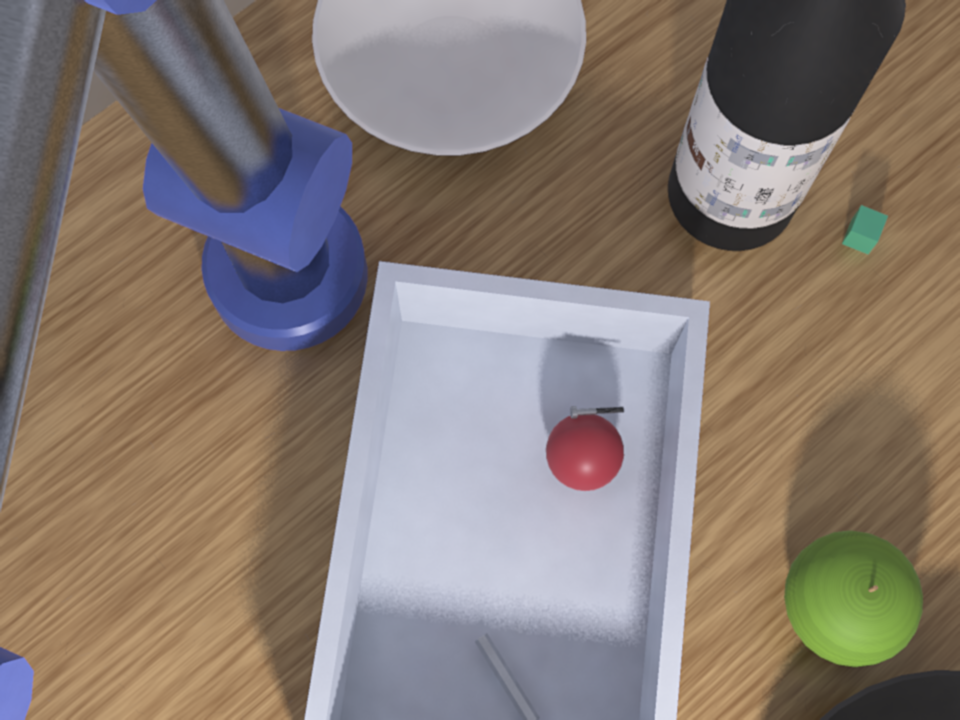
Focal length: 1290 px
Q1. Say the depth of the bolt seen at (594, 411).
A) 48.8 cm
B) 78.6 cm
A1. B

Q2. Need to know the nearer one: the bowl seen at (449, 67) or the ball seen at (585, 452).
A) the bowl
B) the ball
A2. B

Q3. quick q: the block seen at (865, 229) under 53 cm from the cam?
A) No
B) Yes
A3. A

Q4. How far does the spot at (741, 698) lie from the point of view of this shot?
A) 42.0 cm
B) 77.9 cm
C) 12.2 cm
D) 22.6 cm
A4. B

Q5. I'm wondering how far the spot at (445, 374) is from the bowl seen at (449, 67).
A) 22.3 cm
B) 10.8 cm
A5. A

